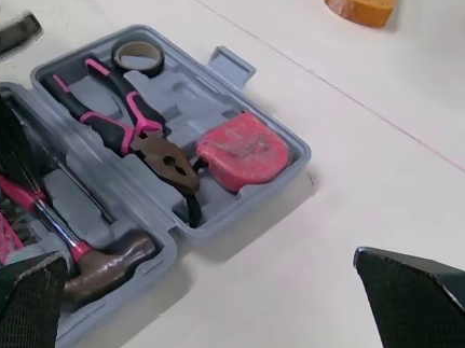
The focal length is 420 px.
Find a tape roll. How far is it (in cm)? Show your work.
Location: (141, 56)
Edge pixels: (112, 53), (163, 61)
Size in the image = √((163 - 112)² + (61 - 53)²) = 52 px
Real size ≈ 4.3 cm
Depth = focal length × real size / size in the image = 420 × 4.3 / 52 = 34.7 cm
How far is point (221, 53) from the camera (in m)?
0.331
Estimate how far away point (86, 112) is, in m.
0.311
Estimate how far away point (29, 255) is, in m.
0.242
